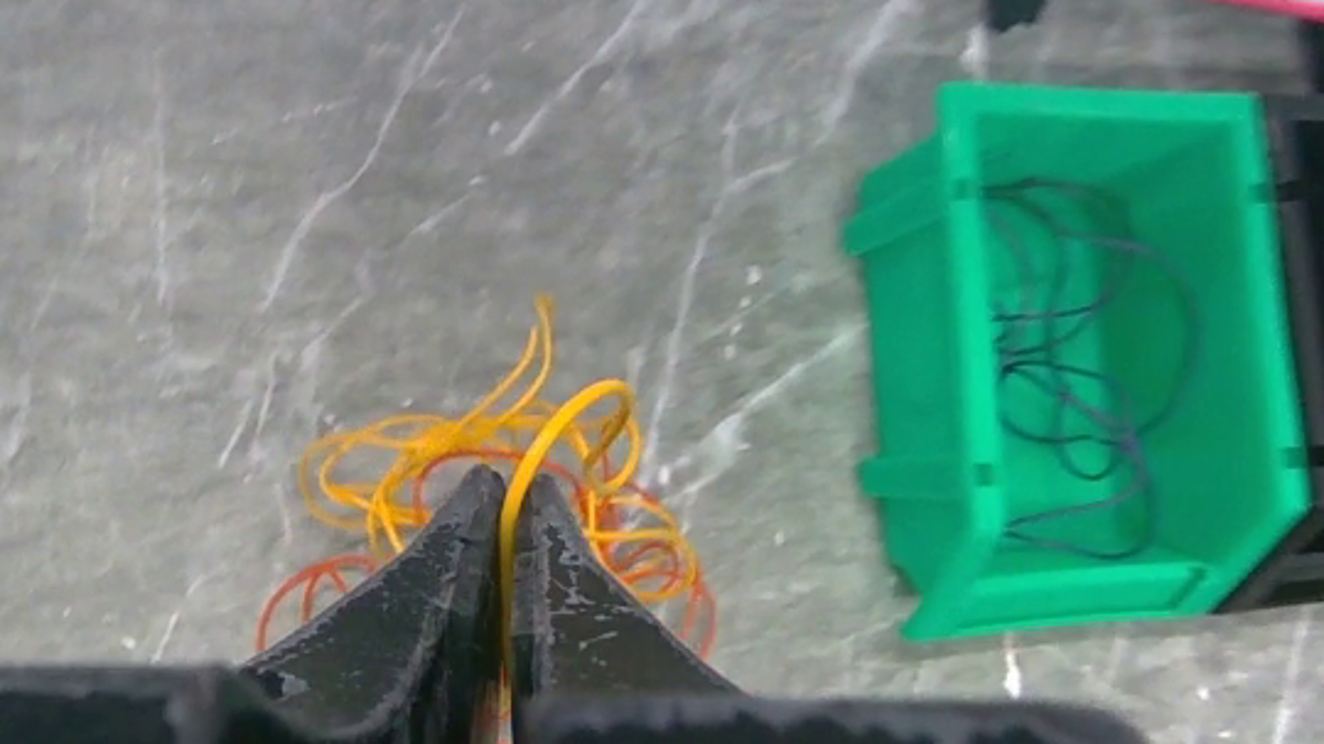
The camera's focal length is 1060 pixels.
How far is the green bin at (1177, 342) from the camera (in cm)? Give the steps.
Real span ≈ 18.4 cm
Edge pixels: (1052, 88), (1097, 619)
Span in pixels = √((1097 − 1052)² + (619 − 88)²) = 533 px
Distance from the camera = focal length × real span ÷ span in pixels = 1060 × 18.4 ÷ 533 = 36.6 cm
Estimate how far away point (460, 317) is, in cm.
37.7
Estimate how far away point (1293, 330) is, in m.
0.350
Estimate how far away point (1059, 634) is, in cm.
40.5
